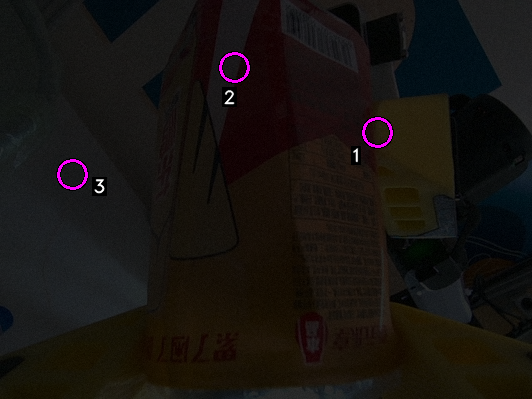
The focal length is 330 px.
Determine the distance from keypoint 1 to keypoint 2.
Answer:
The Euclidean distance from keypoint 1 to keypoint 2 measures 4.7 cm.
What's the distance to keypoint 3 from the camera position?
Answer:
The estimated depth of keypoint 3 from the camera is 57.9 cm.
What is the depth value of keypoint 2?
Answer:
In this image, the depth of keypoint 2 is roughly 6.9 cm.
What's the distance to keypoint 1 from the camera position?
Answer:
The depth at keypoint 1 is 9.4 cm.
